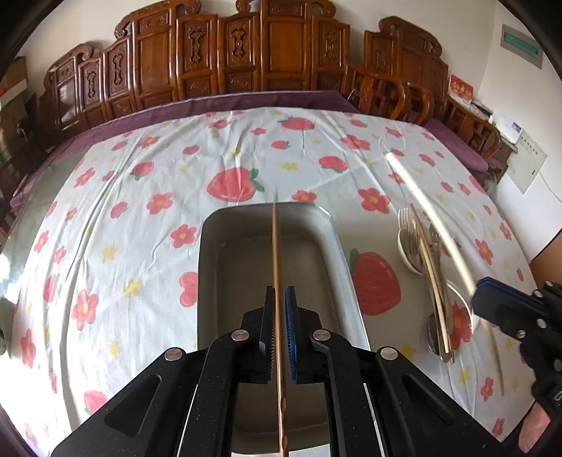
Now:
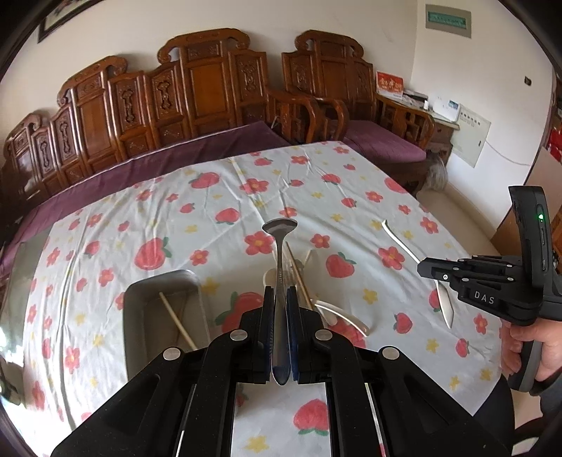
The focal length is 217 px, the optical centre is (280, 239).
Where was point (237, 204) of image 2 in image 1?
[342, 155]
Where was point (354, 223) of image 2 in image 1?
[454, 208]
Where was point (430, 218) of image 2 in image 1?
[505, 225]
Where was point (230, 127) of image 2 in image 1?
[303, 89]
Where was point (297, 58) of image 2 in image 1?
[379, 40]
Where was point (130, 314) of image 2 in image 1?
[206, 251]
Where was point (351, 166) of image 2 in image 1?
[440, 154]
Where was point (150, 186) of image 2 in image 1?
[226, 116]
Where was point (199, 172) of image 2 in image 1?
[288, 115]
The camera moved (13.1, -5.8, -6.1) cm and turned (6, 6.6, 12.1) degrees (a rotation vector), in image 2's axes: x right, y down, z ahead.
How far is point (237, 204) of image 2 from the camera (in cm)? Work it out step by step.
In image 1: (342, 155)
Lens distortion: too large to triangulate
Depth by eye: about 45.3 cm
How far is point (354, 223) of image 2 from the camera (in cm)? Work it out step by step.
In image 1: (454, 208)
Lens distortion: too large to triangulate
Depth by eye: about 41.8 cm
